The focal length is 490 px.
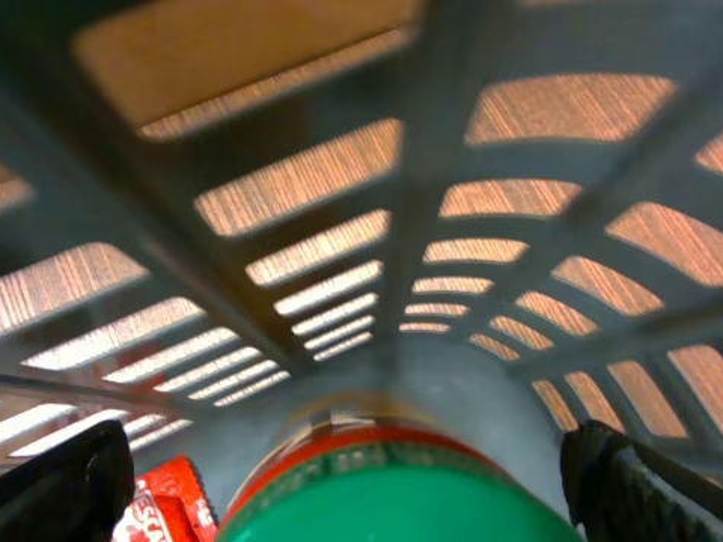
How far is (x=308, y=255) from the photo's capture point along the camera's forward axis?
0.081 metres

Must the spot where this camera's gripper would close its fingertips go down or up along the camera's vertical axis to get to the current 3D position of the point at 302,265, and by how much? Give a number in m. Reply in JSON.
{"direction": "up", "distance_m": 0.035}

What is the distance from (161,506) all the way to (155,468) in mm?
13

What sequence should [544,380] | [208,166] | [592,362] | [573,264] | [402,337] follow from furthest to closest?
1. [402,337]
2. [544,380]
3. [592,362]
4. [573,264]
5. [208,166]

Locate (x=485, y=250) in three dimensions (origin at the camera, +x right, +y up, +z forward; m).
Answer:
(0.026, 0.004, 0.105)

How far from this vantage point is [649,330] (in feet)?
0.324

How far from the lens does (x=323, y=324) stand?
5.03 inches

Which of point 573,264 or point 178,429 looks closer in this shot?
point 573,264

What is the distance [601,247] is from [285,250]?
0.193ft

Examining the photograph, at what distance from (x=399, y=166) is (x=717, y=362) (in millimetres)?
71

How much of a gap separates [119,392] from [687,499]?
10.5cm

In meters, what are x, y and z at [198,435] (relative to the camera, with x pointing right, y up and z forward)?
(-0.060, -0.060, 0.177)

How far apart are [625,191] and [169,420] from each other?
0.138 m

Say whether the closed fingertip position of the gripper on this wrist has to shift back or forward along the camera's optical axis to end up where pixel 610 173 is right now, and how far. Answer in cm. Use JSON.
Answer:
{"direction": "back", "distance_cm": 2.3}

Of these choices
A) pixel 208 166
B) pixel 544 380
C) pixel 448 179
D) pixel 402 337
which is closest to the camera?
pixel 208 166

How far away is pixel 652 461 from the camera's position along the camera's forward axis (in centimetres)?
7.5

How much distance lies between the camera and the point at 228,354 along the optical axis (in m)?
0.115

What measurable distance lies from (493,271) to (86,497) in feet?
0.305

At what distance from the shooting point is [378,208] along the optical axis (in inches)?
2.95

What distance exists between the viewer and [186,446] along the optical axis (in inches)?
6.97

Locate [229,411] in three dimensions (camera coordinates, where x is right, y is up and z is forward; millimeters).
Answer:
(-48, -51, 175)

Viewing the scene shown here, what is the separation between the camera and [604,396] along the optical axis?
128 millimetres

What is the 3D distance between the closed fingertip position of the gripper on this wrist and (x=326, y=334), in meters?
0.048

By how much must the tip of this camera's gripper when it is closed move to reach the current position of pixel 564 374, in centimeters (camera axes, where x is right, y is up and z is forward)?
(6.0, 0.4, 4.5)

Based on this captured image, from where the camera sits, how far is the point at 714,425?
0.320 ft

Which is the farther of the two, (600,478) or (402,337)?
(402,337)

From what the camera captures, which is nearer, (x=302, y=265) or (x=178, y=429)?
(x=302, y=265)
